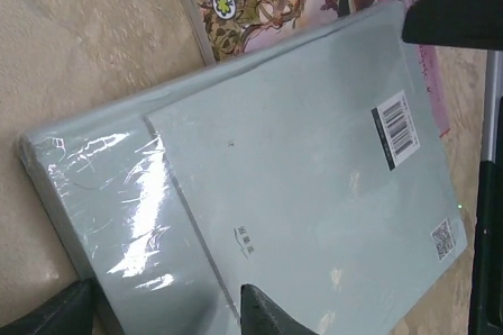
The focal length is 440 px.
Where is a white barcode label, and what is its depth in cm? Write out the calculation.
Location: (393, 118)
Edges: (387, 100), (405, 159)
Span in the image = √((405 − 387)² + (159 − 100)²) = 62 px
True span ≈ 3.2 cm
Depth = focal length × true span ÷ span in the image = 440 × 3.2 ÷ 62 = 22.7 cm
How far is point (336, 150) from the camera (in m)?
0.197
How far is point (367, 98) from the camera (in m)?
0.212
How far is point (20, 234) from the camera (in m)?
0.142
